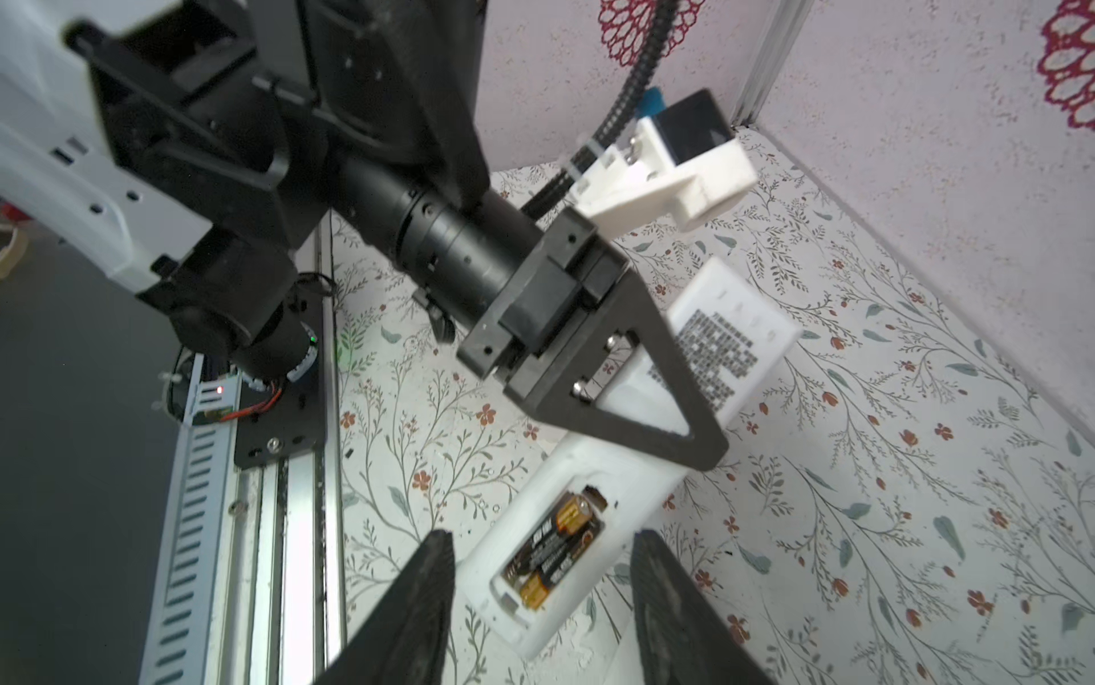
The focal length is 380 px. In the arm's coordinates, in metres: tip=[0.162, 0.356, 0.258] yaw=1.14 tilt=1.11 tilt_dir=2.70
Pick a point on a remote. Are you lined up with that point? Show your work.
Remote: at (633, 495)
Where the gripper would land if lowered vertically: (535, 587)
Gap right in the image ≈ 0.041 m
Gap up in the image ≈ 0.029 m
Image right, in the arm's axes = (cos(yaw), sin(yaw)) = (cos(1.14), sin(1.14)) = (0.418, 0.909)
Image up, in the arm's axes = (-sin(yaw), cos(yaw)) = (-0.909, 0.418)
Move = gap right × image right + gap up × image up = 0.041 × (0.418, 0.909) + 0.029 × (-0.909, 0.418) = (-0.009, 0.049) m
Goal = tip + move = (0.162, 0.356) + (-0.009, 0.049) = (0.153, 0.405) m
Distance to move = √((-0.009)² + 0.049²) = 0.050 m
Lined up (within 0.02 m)? 0.050 ≥ 0.02, so no
